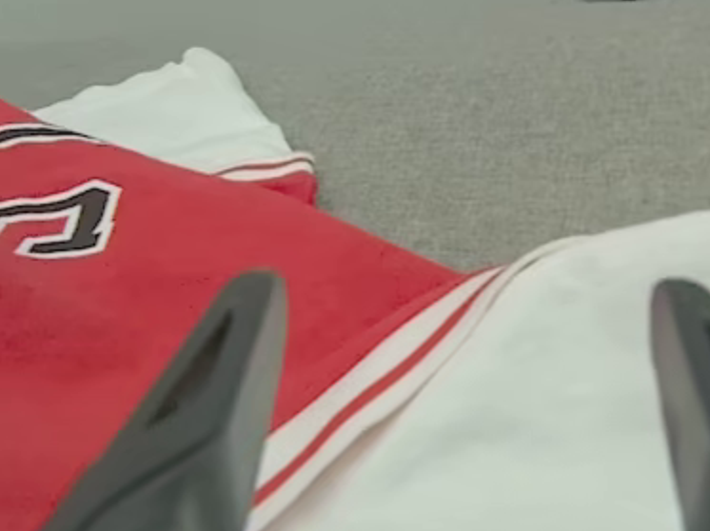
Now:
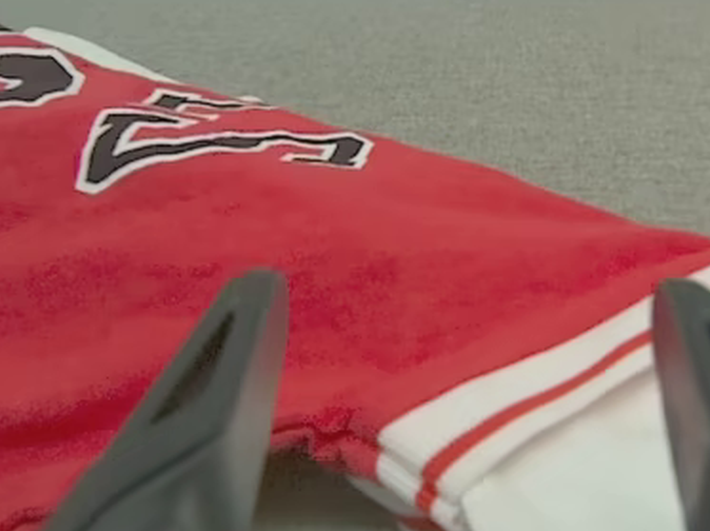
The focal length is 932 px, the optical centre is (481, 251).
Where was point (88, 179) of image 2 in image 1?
moved
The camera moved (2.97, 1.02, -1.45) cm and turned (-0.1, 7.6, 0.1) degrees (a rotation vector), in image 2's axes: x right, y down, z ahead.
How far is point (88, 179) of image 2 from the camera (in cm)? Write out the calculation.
Match in image 1: it moved, so can't triangulate
Estimated depth: about 20.6 cm
